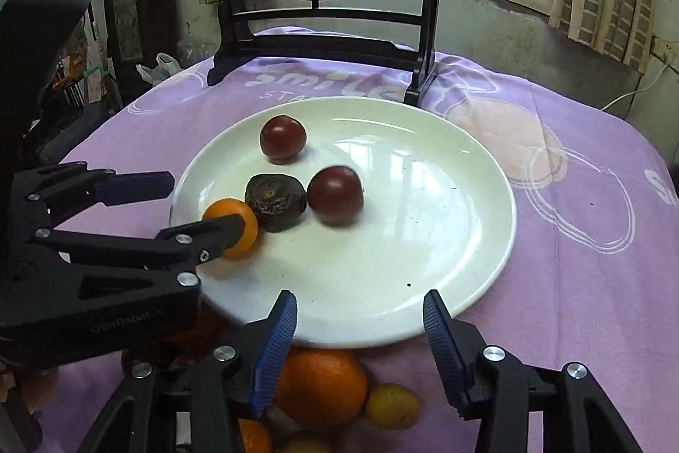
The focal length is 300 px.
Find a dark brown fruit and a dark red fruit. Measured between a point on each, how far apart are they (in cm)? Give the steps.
Dark brown fruit: at (275, 199), depth ≈ 19.6 cm
Dark red fruit: at (333, 195), depth ≈ 18.8 cm
Offset across the image ≈ 4.1 cm
Depth offset = 19.6 − 18.8 = 0.8 cm
Total distance = √(offset across the image² + depth offset²) = √(4.1² + 0.8²) = 4.2 cm
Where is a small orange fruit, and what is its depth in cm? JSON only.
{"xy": [323, 385], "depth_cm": 11.2}
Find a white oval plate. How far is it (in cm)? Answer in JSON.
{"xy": [437, 220], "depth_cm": 21.5}
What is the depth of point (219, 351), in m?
0.07
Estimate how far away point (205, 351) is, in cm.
14.0
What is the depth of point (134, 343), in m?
0.07
